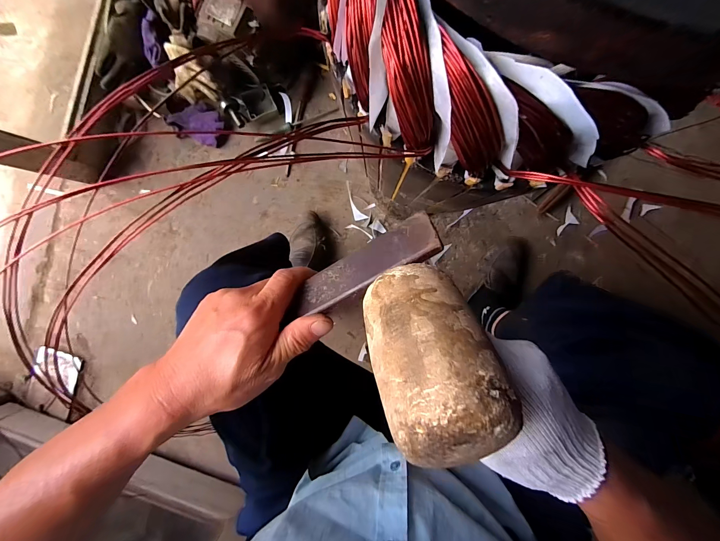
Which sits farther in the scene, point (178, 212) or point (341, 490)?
point (178, 212)

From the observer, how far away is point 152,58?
0.701 metres

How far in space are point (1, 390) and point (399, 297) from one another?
127.0 cm

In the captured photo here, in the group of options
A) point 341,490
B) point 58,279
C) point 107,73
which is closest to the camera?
point 341,490

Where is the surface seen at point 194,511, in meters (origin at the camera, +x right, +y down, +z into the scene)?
(-0.419, 0.609, 0.778)

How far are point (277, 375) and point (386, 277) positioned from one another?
11.4 centimetres

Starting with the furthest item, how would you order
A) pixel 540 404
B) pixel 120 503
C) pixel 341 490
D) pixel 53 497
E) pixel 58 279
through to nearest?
pixel 58 279
pixel 120 503
pixel 341 490
pixel 53 497
pixel 540 404

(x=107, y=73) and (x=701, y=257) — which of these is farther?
(x=701, y=257)

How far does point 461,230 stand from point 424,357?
0.708 m

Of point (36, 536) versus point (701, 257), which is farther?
point (701, 257)

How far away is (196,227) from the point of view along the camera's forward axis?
2.784ft

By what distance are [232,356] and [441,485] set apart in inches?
11.37

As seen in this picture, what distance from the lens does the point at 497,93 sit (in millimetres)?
136

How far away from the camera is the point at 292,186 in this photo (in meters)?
0.820

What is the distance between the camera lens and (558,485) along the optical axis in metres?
0.201

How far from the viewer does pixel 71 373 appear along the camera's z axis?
2.870 feet

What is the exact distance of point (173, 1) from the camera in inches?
24.46

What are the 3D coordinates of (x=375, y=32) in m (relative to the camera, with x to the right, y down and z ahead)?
(0.007, -0.107, 0.139)

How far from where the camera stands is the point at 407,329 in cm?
16.4

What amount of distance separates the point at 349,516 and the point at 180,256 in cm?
77.8

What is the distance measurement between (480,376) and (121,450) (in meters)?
0.238

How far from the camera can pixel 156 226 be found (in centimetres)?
84.3

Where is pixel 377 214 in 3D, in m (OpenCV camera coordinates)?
(0.045, -0.147, 0.810)
